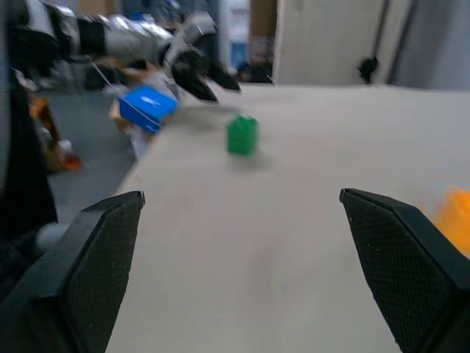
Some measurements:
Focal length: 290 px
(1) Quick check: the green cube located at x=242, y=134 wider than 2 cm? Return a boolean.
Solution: true
